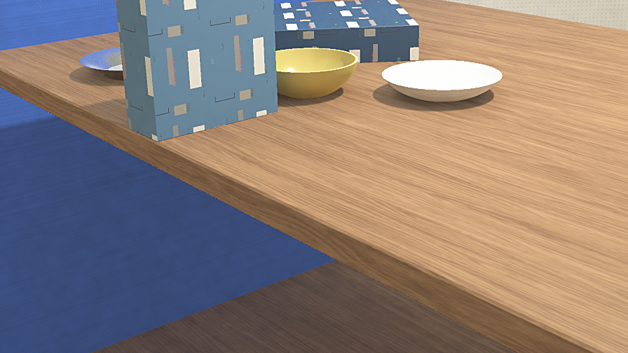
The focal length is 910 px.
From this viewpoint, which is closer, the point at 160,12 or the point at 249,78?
the point at 160,12

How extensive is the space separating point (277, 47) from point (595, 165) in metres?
0.52

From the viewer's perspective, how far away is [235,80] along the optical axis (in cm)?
98.5

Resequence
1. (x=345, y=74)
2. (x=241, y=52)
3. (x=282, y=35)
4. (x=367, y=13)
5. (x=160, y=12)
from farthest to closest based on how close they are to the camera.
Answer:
1. (x=367, y=13)
2. (x=282, y=35)
3. (x=345, y=74)
4. (x=241, y=52)
5. (x=160, y=12)

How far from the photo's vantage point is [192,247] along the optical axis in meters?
1.88

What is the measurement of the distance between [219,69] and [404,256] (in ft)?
1.24

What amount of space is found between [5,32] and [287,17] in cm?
52.3

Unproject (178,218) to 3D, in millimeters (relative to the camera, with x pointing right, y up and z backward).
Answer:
(-274, -86, -1843)

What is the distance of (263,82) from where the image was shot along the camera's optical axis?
1.01 metres

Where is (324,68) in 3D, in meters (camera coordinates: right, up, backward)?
(0.013, 0.136, -1.144)

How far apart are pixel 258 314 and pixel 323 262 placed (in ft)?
0.88

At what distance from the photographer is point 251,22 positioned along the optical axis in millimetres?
978

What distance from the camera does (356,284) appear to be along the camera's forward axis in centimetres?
203.7

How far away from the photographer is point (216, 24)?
95.1 cm

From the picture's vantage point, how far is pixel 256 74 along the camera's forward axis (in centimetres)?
100.1

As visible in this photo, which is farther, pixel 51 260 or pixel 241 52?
pixel 51 260

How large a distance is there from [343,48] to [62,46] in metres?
0.45

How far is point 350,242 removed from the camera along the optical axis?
0.72 metres

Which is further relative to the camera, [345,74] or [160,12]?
[345,74]

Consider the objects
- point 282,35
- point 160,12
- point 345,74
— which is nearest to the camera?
point 160,12

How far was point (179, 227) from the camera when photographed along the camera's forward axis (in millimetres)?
1849

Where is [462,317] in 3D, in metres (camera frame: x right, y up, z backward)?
(0.104, -0.098, -0.635)

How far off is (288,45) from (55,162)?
2.022 ft
